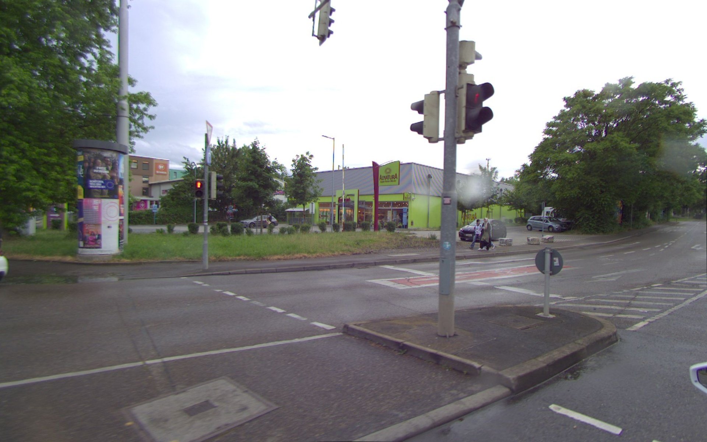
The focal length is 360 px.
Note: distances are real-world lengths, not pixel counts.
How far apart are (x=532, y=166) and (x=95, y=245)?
115 feet

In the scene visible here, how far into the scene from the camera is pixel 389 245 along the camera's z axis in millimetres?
18350

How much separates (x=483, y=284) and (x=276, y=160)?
19538 millimetres

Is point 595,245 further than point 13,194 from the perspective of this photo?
Yes

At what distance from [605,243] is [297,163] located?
853 inches

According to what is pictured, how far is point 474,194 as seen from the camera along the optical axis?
131 feet

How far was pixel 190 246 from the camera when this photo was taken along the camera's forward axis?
14.7 metres

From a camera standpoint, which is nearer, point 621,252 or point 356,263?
point 356,263

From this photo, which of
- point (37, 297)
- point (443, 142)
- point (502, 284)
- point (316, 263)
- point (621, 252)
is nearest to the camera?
point (443, 142)

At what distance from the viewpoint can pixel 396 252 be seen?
16339mm

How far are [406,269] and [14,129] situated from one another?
1605 centimetres

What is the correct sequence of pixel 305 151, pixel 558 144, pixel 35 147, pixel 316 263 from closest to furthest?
pixel 316 263
pixel 35 147
pixel 305 151
pixel 558 144

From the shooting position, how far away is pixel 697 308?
22.4 feet

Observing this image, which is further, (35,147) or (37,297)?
(35,147)

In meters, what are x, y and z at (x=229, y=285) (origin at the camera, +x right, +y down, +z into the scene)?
(-3.12, 1.46, 8.91)

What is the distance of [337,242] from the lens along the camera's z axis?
17369 mm

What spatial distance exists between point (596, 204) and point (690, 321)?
31987 mm

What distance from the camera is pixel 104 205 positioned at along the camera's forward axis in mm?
12909

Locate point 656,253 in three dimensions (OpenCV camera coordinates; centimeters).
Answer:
(1429, 136, 1725)

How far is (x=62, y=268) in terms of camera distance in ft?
37.7

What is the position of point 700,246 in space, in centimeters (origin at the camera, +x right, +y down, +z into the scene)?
(1917, 125, 2020)

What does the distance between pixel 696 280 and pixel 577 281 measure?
328 cm

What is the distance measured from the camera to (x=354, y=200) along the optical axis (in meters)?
45.8
